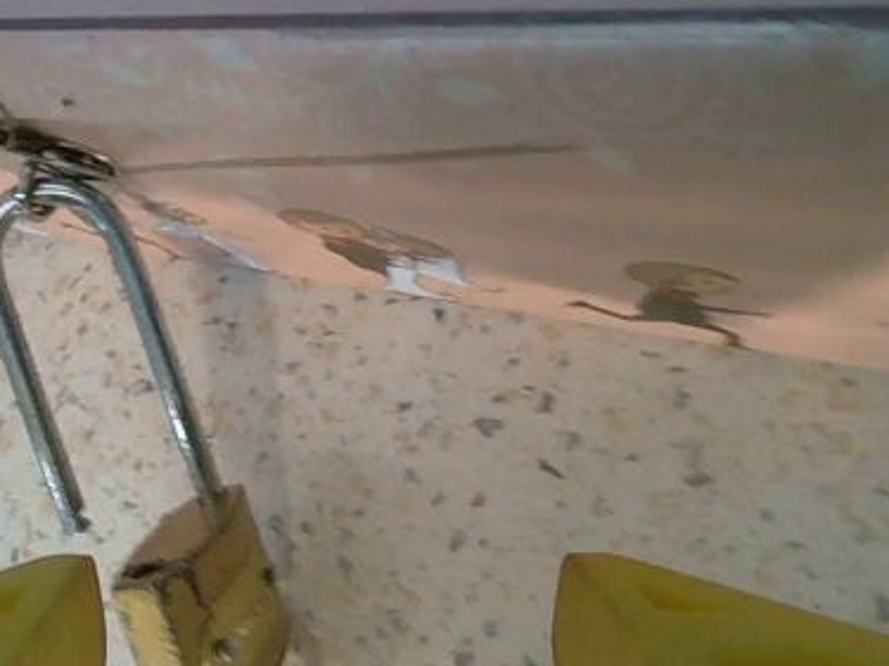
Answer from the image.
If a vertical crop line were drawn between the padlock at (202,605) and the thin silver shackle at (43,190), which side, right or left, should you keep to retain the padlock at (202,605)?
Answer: right
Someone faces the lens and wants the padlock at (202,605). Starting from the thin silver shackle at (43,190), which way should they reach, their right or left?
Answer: left
